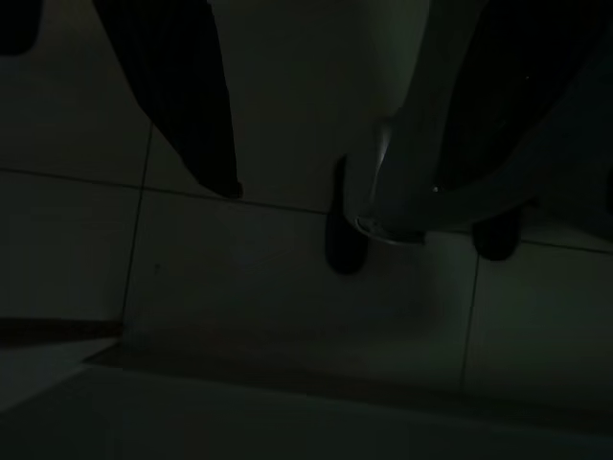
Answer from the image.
what is distance of pixel x=146, y=175 to the camera
Report lengths in inches. 25.6 inches
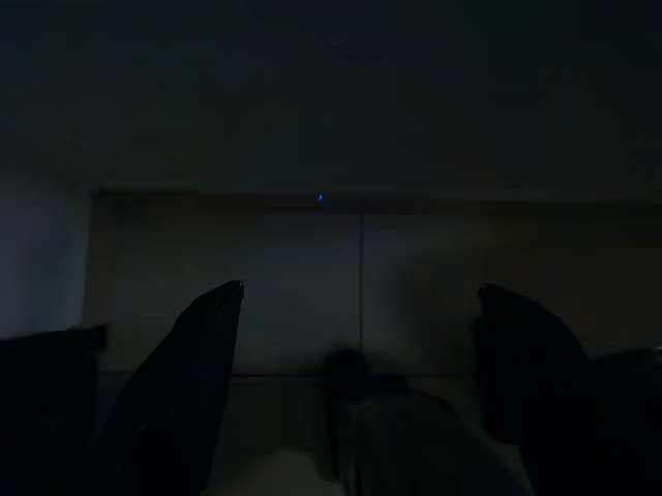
what is distance of pixel x=210, y=291 to the camera
Report lengths in inches. 3.9 inches
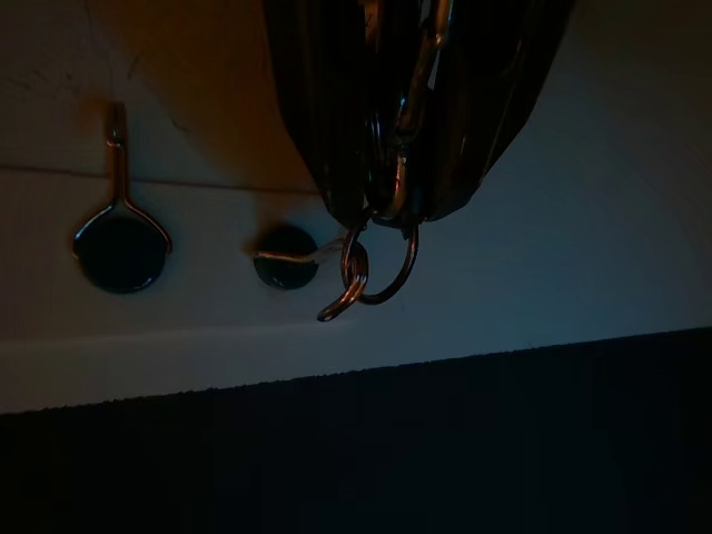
what is distance of pixel x=152, y=295 to the camera
Report lengths in inches. 5.5 inches
